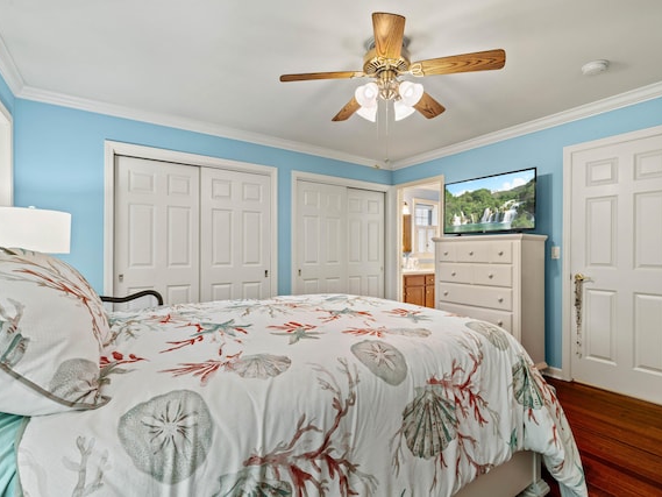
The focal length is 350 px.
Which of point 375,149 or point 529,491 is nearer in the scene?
point 529,491

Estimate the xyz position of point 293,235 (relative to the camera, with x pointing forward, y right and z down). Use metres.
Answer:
(4.05, -0.43, -0.15)

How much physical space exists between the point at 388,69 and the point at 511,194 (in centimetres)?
209

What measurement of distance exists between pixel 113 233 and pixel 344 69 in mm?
2404

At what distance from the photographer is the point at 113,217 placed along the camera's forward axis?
311 cm

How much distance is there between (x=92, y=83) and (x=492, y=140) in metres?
3.69

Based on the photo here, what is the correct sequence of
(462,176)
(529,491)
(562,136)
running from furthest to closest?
1. (462,176)
2. (562,136)
3. (529,491)

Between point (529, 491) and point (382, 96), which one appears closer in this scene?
point (529, 491)

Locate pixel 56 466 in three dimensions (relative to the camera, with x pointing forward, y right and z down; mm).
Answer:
(680, -527, 418)

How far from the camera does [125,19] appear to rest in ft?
6.39

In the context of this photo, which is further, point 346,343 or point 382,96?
point 382,96

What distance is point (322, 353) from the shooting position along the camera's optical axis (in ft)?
3.69

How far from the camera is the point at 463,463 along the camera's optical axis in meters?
1.23

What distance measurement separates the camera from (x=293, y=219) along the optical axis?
405 cm

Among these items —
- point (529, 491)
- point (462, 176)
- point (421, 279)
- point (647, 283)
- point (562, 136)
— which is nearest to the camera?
point (529, 491)

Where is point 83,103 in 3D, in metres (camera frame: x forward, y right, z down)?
(2.96, -2.07, -1.22)

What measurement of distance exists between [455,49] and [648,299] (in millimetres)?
2441

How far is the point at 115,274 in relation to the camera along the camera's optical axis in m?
3.15

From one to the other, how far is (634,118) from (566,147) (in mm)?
507

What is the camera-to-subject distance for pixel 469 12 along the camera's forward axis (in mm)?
1827

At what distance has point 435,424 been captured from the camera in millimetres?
1179

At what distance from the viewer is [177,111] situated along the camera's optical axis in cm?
320

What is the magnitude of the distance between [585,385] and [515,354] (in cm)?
222
